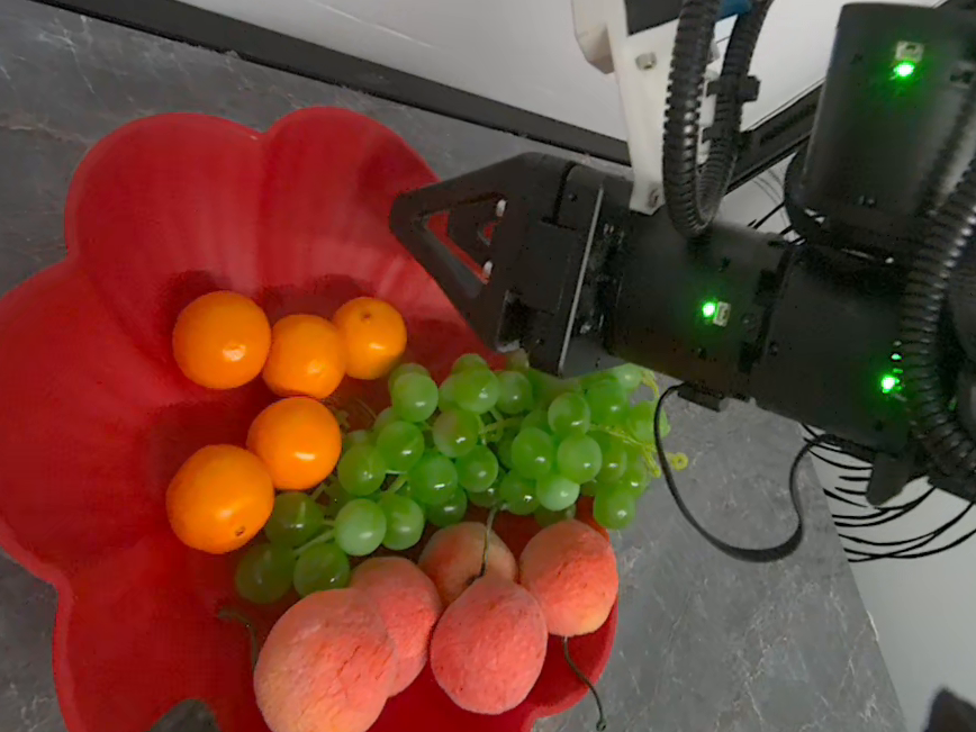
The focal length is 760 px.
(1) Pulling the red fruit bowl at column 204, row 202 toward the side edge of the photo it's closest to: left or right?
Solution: left
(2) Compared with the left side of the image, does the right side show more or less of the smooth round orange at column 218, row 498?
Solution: less
